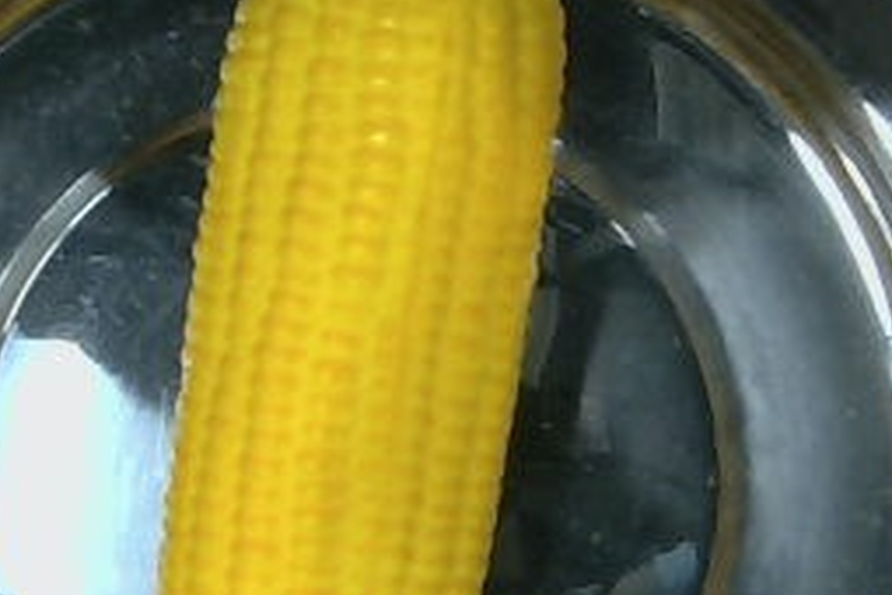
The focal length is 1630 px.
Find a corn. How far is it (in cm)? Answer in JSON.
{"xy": [397, 40], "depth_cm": 22.1}
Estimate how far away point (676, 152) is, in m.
0.269
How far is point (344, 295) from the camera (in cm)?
22.0
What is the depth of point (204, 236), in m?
0.233
